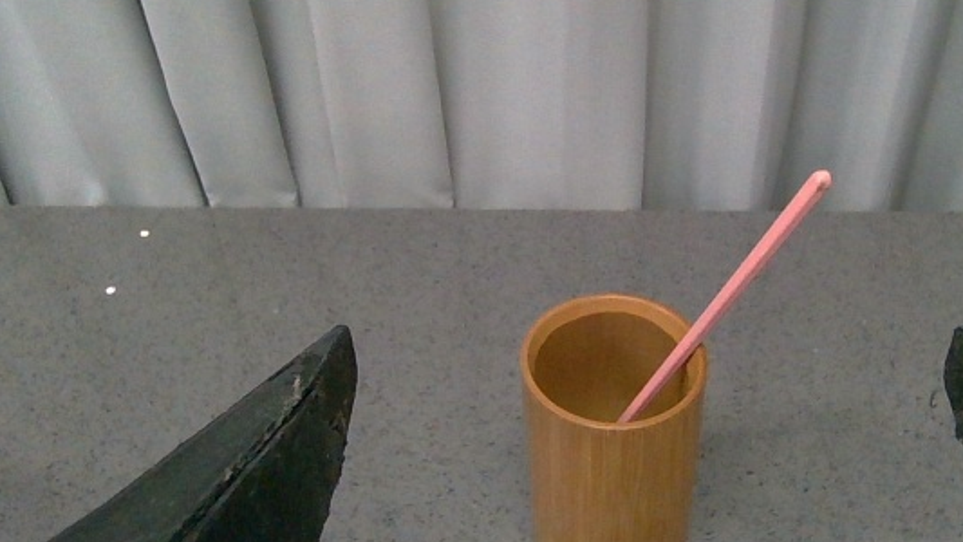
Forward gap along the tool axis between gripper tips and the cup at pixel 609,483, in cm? The cup at pixel 609,483 is 11.6 cm ahead.
